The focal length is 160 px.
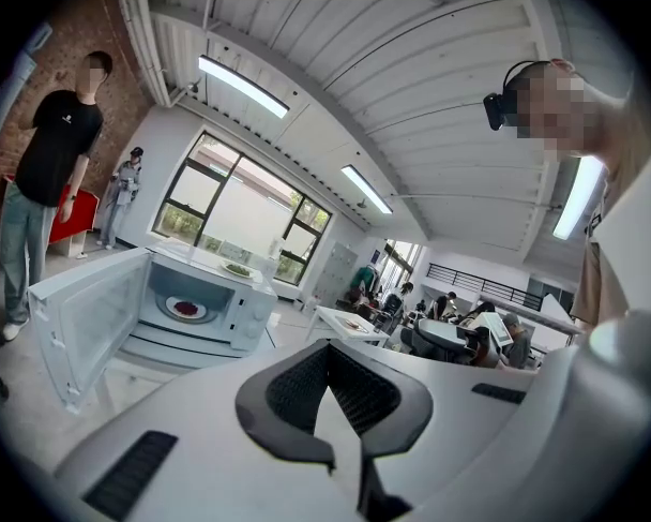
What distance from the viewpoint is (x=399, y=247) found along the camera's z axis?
6.22m

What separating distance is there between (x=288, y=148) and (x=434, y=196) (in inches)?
107.66

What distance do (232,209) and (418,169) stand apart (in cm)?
349.9

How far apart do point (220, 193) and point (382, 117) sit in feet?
10.43

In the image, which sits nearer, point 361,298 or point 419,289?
point 361,298

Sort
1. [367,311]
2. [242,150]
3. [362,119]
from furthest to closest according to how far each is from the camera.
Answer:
[367,311] → [242,150] → [362,119]

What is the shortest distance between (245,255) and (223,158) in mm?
2189

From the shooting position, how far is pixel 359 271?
16.994 feet

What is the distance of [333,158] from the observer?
101.26 inches

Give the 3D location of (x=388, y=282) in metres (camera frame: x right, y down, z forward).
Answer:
(2.556, 0.876, 6.361)

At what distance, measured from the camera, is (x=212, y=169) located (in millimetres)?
2682

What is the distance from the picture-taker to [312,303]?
12.564 ft

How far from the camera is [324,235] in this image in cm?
440.9

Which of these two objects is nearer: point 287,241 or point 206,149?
point 206,149

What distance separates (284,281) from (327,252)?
140.6 cm

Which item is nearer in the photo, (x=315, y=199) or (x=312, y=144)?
(x=312, y=144)

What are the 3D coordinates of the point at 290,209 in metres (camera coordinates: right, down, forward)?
(-0.859, -1.272, 3.869)

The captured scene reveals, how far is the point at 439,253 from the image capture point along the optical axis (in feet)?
24.30

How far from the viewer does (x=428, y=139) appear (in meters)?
1.40

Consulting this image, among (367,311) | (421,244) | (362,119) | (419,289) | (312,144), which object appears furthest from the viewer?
(419,289)

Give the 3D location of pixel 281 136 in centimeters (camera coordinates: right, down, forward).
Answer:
(-79.8, -223.7, 246.0)

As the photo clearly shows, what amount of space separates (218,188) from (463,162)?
4090 mm

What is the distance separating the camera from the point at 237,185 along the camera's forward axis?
306.2 cm
